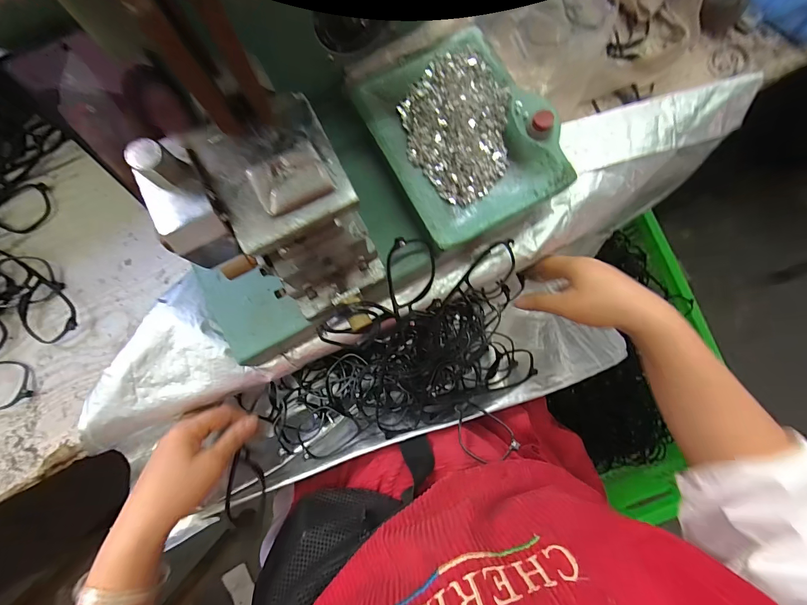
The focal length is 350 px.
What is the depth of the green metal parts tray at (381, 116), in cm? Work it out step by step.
Edge pixels: (418, 52), (513, 217)
Physical size ≈ 17.9 cm
Size in the image = √((513 - 418)² + (217 - 52)²) = 190 px
Depth = focal length · physical size / size in the image = 350 · 17.9 / 190 = 33.0 cm
